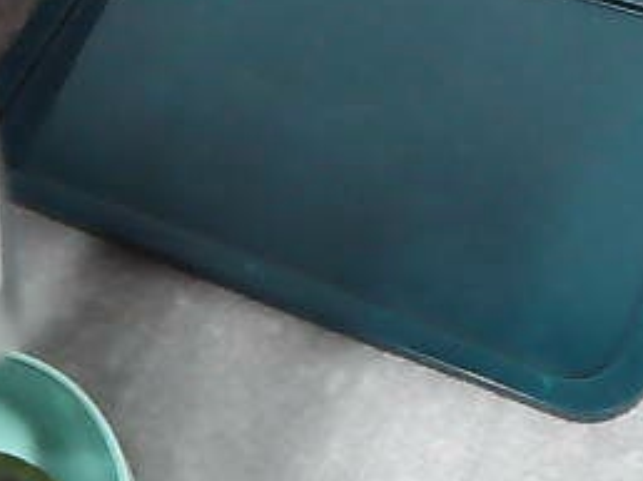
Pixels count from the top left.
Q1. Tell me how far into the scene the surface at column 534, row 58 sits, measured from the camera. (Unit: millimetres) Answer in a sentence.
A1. The camera's distance to the surface at column 534, row 58 comes out to 408 mm.

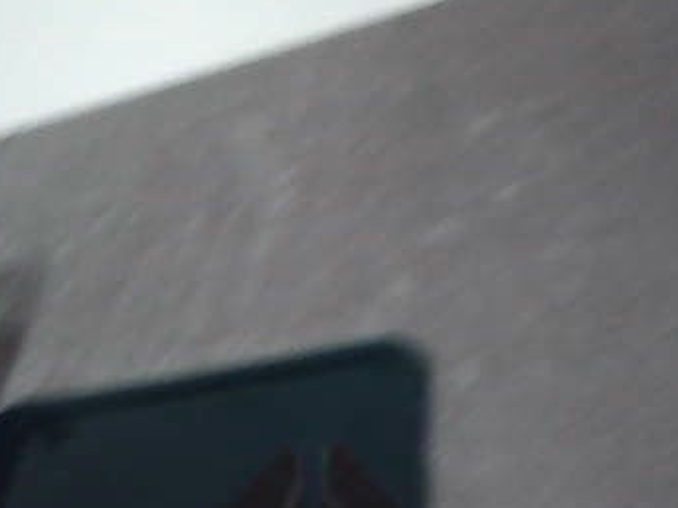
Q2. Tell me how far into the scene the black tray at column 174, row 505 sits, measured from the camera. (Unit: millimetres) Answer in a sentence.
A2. The camera's distance to the black tray at column 174, row 505 comes out to 431 mm.

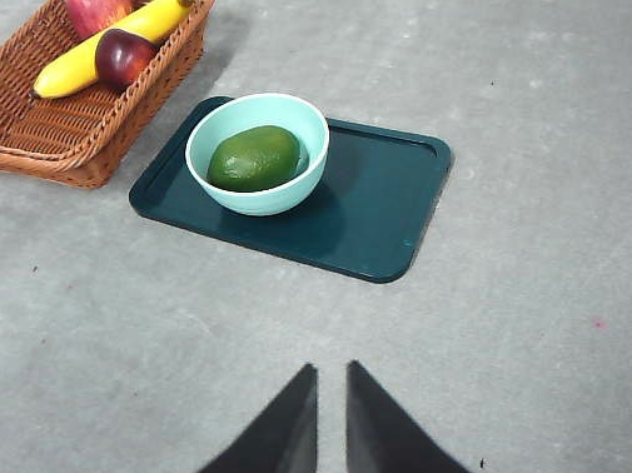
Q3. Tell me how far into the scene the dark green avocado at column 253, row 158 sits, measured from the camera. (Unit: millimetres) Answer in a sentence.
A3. The camera's distance to the dark green avocado at column 253, row 158 comes out to 465 mm.

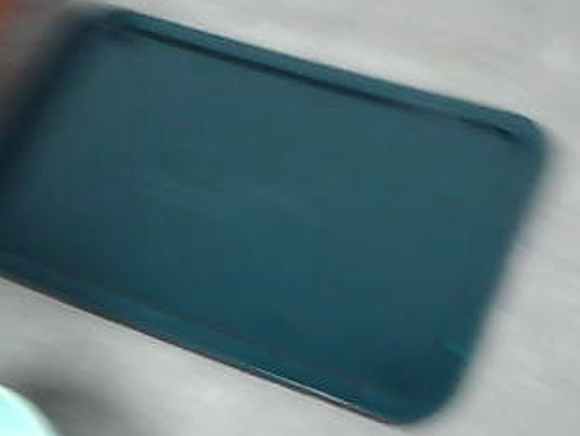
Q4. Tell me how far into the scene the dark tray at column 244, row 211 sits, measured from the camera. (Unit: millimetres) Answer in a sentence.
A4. The camera's distance to the dark tray at column 244, row 211 comes out to 410 mm.

